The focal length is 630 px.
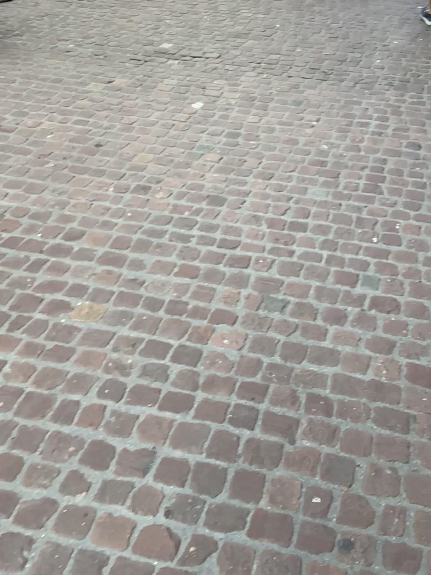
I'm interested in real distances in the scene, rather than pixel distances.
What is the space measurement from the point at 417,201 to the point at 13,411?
1.96 m

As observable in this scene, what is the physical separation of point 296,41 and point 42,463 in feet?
13.3

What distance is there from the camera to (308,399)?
191 cm

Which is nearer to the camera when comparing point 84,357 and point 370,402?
point 370,402

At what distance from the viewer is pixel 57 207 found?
2.87 meters

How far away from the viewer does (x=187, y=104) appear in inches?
152

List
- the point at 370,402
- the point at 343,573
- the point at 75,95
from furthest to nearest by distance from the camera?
the point at 75,95 → the point at 370,402 → the point at 343,573

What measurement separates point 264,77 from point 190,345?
2.69 meters

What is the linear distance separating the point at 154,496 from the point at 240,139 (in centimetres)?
225

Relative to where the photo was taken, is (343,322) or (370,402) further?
(343,322)

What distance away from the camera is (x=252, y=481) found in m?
1.68

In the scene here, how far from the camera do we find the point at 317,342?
2112mm

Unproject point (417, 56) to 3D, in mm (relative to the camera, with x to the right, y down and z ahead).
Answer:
(1526, -1740, 4577)

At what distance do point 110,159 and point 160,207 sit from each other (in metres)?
0.58

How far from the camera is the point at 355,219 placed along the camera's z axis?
274 cm

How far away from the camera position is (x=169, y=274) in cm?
244

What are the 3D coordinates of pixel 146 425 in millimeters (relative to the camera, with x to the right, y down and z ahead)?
(-200, 398, 1850)

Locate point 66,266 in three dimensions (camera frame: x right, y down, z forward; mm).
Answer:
(-590, -85, 2498)

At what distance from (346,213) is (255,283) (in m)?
0.67

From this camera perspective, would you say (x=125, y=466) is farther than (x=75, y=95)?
No

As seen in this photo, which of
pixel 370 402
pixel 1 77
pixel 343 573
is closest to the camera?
pixel 343 573

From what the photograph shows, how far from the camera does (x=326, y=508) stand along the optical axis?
1.61 m

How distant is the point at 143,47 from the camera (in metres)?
4.75
